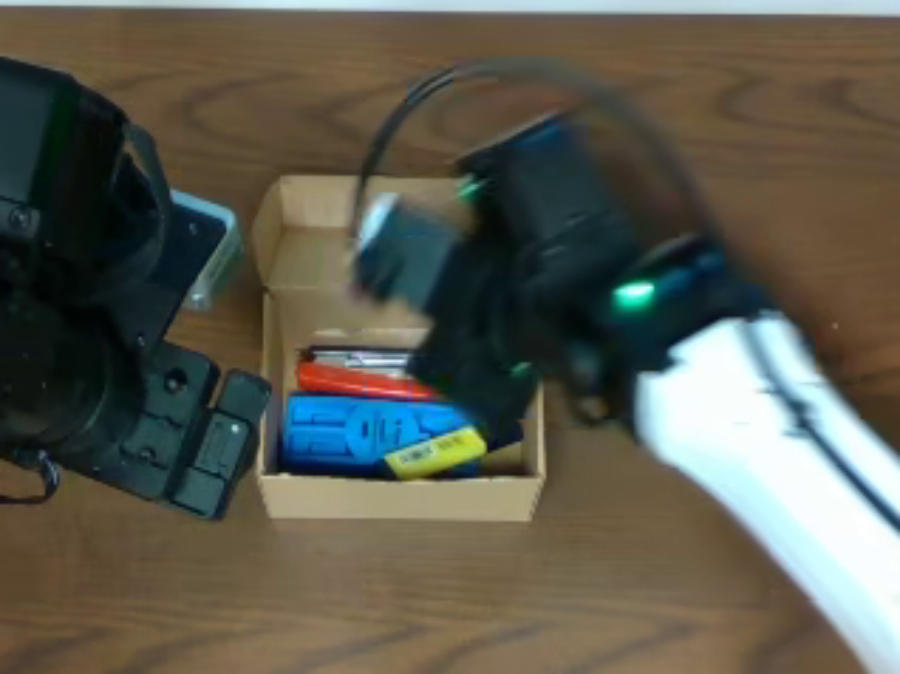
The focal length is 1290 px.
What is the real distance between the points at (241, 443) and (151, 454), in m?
0.04
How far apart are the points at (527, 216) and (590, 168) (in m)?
0.04
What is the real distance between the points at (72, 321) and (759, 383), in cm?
27.1
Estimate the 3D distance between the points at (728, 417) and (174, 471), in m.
0.23
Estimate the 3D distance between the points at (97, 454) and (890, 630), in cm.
31.9
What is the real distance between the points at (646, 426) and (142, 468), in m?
0.22
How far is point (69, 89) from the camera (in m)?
0.44
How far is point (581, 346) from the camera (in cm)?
55.7
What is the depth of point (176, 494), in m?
0.55
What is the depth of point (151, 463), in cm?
53.6
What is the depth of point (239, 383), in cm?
56.0
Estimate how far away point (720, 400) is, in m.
0.52
